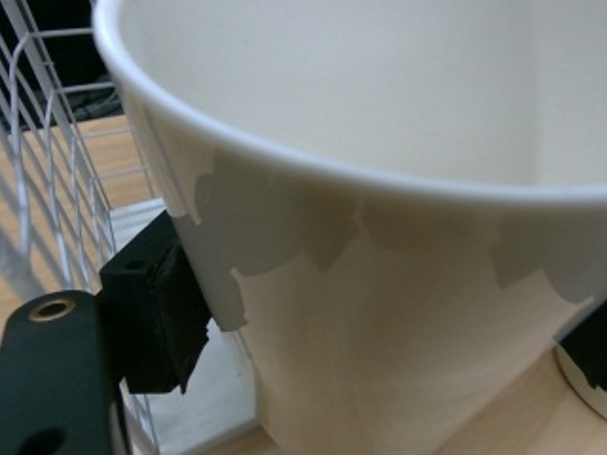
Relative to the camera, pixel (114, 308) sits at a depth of 75 mm.
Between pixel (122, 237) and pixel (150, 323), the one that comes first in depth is pixel (150, 323).
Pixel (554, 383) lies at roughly 179 mm from the camera.
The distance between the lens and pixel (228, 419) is 163 mm.
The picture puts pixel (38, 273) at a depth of 237 mm.
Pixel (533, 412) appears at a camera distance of 171 mm.
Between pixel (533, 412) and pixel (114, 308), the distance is 178 mm.
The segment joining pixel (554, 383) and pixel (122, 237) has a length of 239 mm.
